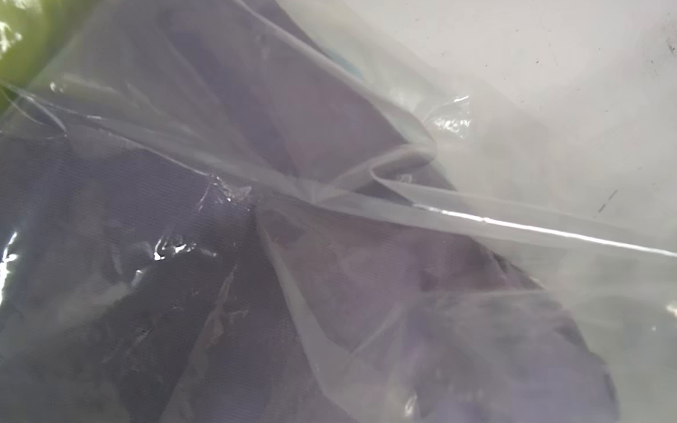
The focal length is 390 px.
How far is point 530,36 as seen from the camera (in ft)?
0.918

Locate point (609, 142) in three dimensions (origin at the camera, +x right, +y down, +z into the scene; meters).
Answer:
(0.187, -0.044, 0.266)

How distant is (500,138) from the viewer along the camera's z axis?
267 mm

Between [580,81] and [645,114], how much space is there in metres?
0.051

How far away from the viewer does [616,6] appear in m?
0.284

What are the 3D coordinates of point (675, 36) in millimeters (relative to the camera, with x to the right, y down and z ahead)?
(243, -117, 281)

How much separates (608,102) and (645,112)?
27mm

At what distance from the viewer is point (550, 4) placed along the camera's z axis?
0.284m

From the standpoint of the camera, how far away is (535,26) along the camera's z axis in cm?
28.1

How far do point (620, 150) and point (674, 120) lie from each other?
4.6 centimetres

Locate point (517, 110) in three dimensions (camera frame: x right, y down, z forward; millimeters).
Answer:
(123, -64, 270)

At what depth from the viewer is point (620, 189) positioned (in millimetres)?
260

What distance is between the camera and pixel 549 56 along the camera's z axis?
277mm

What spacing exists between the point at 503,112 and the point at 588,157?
0.214 feet

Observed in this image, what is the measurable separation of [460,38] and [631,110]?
129 mm

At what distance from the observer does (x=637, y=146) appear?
0.873ft

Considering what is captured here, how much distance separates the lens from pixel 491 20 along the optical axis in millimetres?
281
